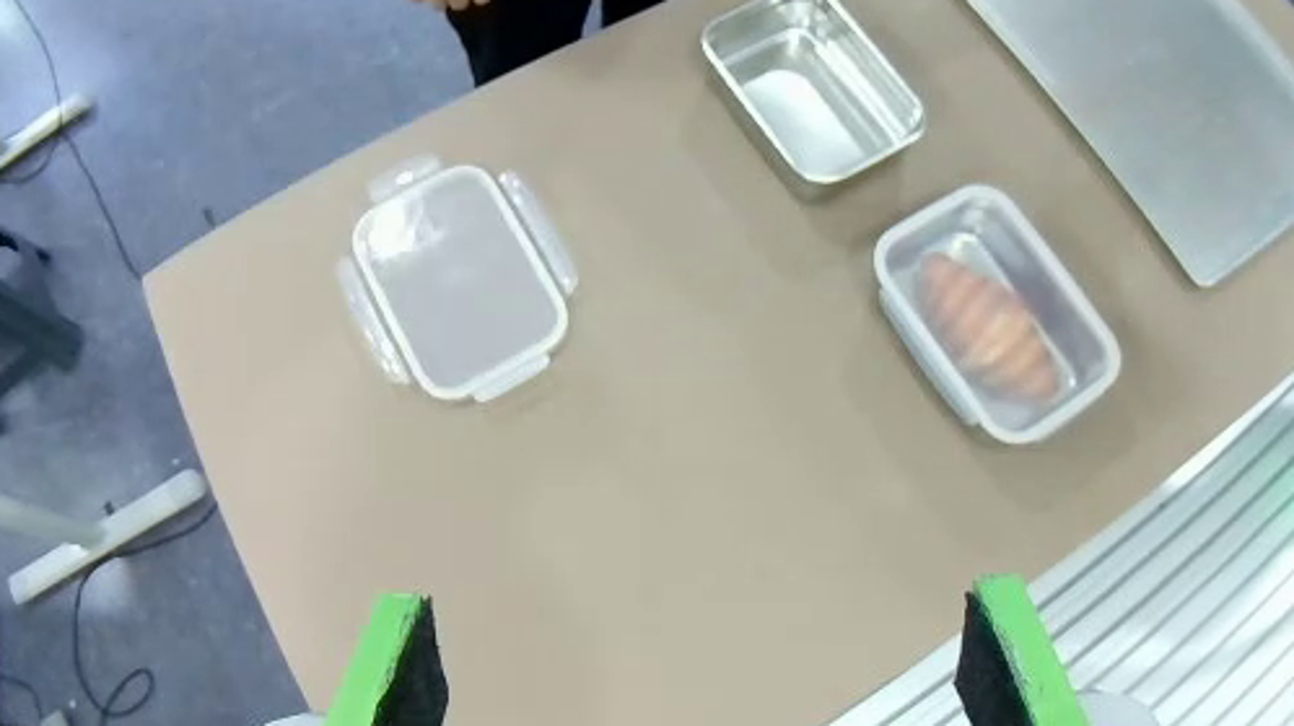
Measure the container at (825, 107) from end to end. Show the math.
Actual size ≈ 17.8 cm
Endpoints: (748, 3), (869, 164)
Apparent size = √((869 - 748)² + (164 - 3)²) = 201 px
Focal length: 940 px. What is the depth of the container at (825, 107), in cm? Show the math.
Depth = focal length · actual size / apparent size = 940 · 17.8 / 201 = 83.2 cm
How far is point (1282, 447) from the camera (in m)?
0.857
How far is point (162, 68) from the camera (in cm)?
186.7
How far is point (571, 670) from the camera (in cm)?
64.4
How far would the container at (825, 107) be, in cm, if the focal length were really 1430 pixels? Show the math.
Depth = focal length · actual size / apparent size = 1430 · 17.8 / 201 = 126.6 cm
